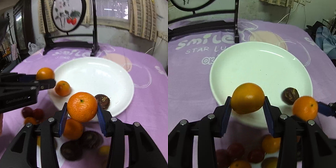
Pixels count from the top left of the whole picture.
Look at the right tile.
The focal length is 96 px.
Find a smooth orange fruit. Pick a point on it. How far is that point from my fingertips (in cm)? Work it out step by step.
Where the fingertips would meet: at (246, 99), depth: about 13.1 cm
Smooth orange fruit: at (247, 98), depth: about 9.8 cm
Forward = object depth - fingertip depth = 9.8 - 13.1 = -3.3 cm
Right of the fingertips: about 0.1 cm
Down from the fingertips: about -0.9 cm
Straight-line distance = sqrt(forward^2 + right^2 + down^2) = sqrt((-3.3)^2 + 0.1^2 + (-0.9)^2) = 3.4 cm
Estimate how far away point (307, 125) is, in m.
0.060
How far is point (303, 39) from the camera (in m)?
0.402
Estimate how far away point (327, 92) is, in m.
0.226
